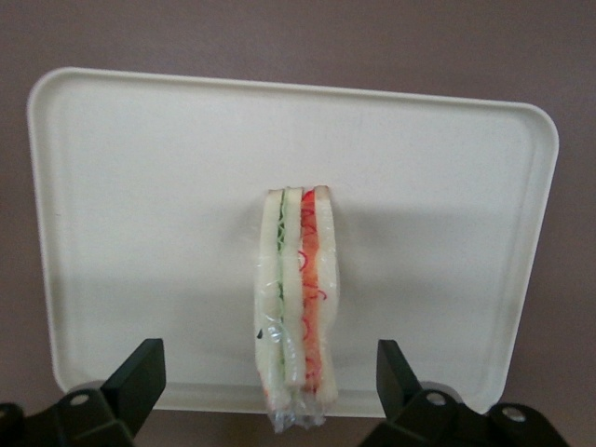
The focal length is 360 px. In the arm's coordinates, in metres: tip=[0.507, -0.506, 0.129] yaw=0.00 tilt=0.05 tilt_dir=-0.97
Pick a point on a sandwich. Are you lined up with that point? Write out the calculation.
Sandwich: at (299, 299)
Spot straight below the gripper: (277, 289)
Gap right in the image ≈ 0.013 m
Gap up in the image ≈ -0.005 m
Image right, in the arm's axes = (cos(yaw), sin(yaw)) = (cos(0.00), sin(0.00)) = (1.000, 0.000)
Image up, in the arm's axes = (-sin(yaw), cos(yaw)) = (0.000, 1.000)
Move = gap right × image right + gap up × image up = 0.013 × (1.000, 0.000) + (-0.005) × (0.000, 1.000) = (0.013, -0.005) m
New position = tip + move = (0.507, -0.506) + (0.013, -0.005) = (0.520, -0.511) m
Distance to move = √(0.013² + (-0.005)²) = 0.014 m
Lined up (within 0.02 m)? 0.014 < 0.02, so yes
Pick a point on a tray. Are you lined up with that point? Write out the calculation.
Tray: at (140, 186)
Spot straight below the gripper: (277, 289)
Gap right in the image ≈ -0.103 m
Gap up in the image ≈ 0.061 m
Image right, in the arm's axes = (cos(yaw), sin(yaw)) = (cos(0.00), sin(0.00)) = (1.000, 0.000)
Image up, in the arm's axes = (-sin(yaw), cos(yaw)) = (0.000, 1.000)
Move = gap right × image right + gap up × image up = -0.103 × (1.000, 0.000) + 0.061 × (0.000, 1.000) = (-0.103, 0.061) m
New position = tip + move = (0.507, -0.506) + (-0.103, 0.061) = (0.404, -0.445) m
Distance to move = √((-0.103)² + 0.061²) = 0.120 m
Lined up (within 0.02 m)? 0.120 ≥ 0.02, so no
